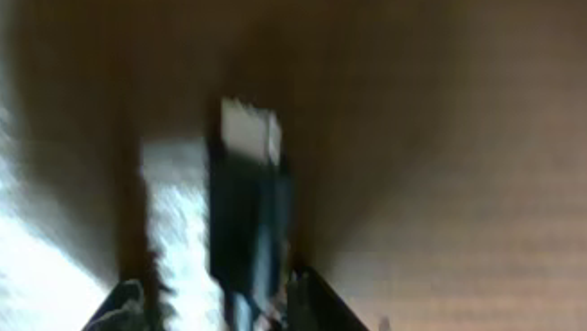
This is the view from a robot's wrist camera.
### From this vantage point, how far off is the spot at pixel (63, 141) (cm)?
7.7 cm

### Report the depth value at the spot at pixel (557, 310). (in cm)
11.3 cm

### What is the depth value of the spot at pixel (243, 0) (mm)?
72 mm

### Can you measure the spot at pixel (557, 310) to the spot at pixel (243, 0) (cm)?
8.0 cm

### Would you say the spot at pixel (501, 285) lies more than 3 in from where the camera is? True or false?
true

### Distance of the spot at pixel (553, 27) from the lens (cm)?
8.3 cm

